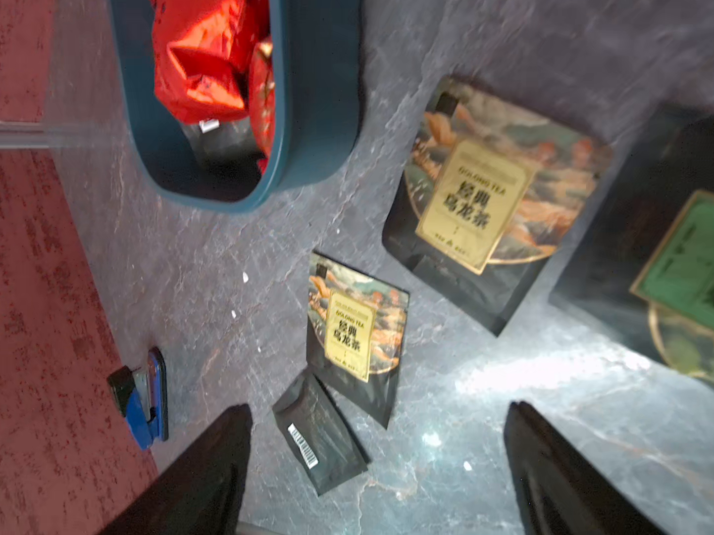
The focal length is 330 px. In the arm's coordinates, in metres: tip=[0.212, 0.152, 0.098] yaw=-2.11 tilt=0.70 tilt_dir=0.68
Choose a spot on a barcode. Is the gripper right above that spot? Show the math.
Barcode: at (303, 446)
Spot straight below the gripper: (488, 312)
Offset right in the image ≈ -0.145 m
Offset up in the image ≈ -0.158 m
Image right, in the arm's axes = (cos(yaw), sin(yaw)) = (cos(-2.11), sin(-2.11)) = (-0.513, -0.858)
Image up, in the arm's axes = (-sin(yaw), cos(yaw)) = (0.858, -0.513)
Move = offset right × image right + offset up × image up = -0.145 × (-0.513, -0.858) + (-0.158) × (0.858, -0.513) = (-0.061, 0.205) m
New position = tip + move = (0.212, 0.152) + (-0.061, 0.205) = (0.151, 0.357) m
Length of the move = √((-0.061)² + 0.205²) = 0.214 m
Lined up (within 0.02 m)? 0.214 ≥ 0.02, so no
